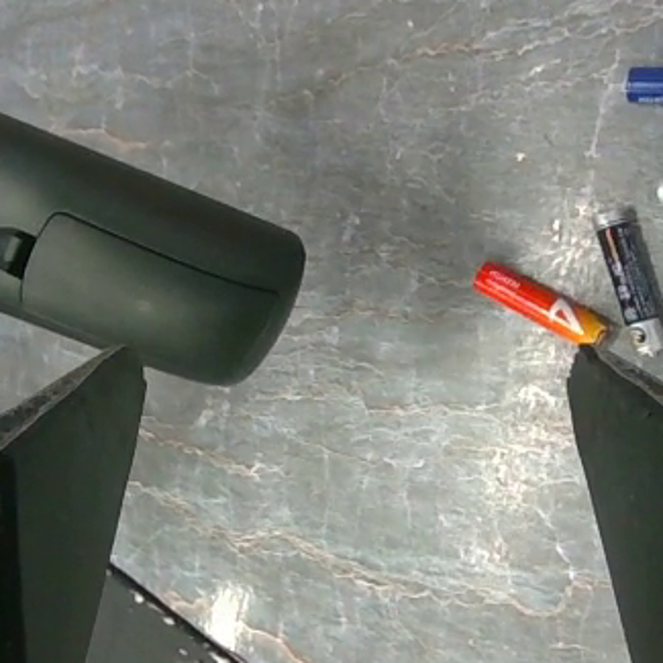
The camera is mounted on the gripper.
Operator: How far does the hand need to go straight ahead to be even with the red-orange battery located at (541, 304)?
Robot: Roughly 6.2 cm.
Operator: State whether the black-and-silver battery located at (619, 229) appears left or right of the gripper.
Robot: Right.
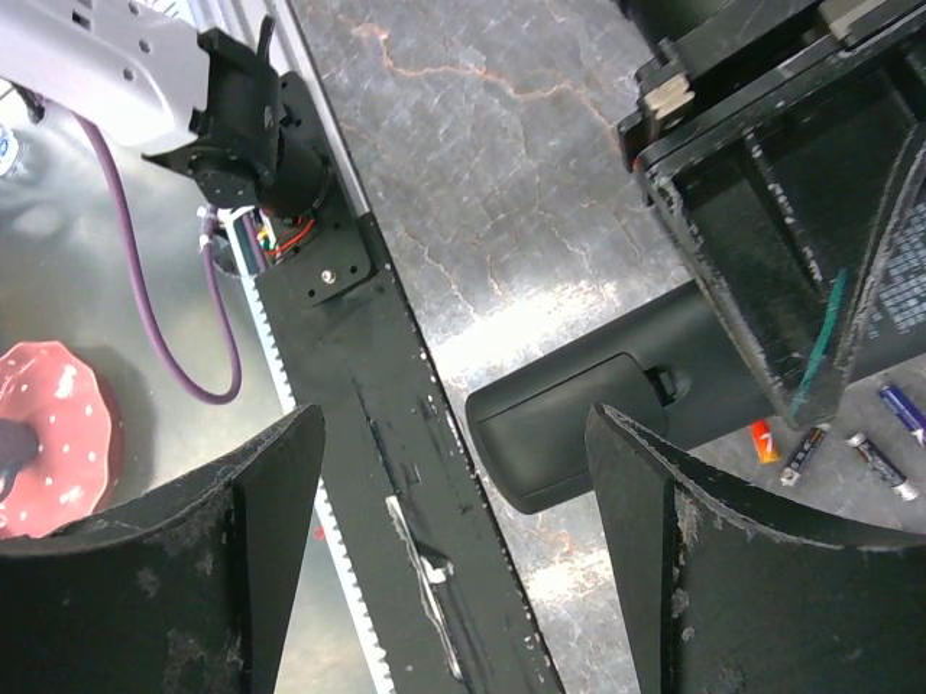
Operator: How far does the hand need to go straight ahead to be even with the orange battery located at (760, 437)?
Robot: Roughly 8.7 cm.
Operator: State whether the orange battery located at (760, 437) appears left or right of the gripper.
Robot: Right.
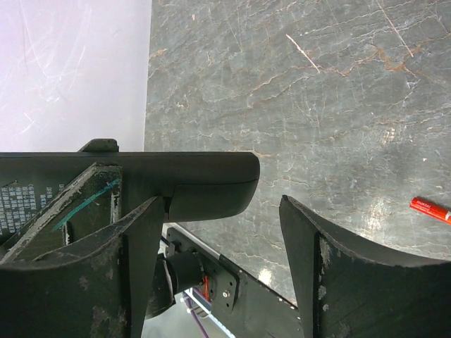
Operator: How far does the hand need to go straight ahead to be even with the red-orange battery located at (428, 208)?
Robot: Roughly 4.1 cm.
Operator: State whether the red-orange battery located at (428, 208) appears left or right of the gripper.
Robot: Right.
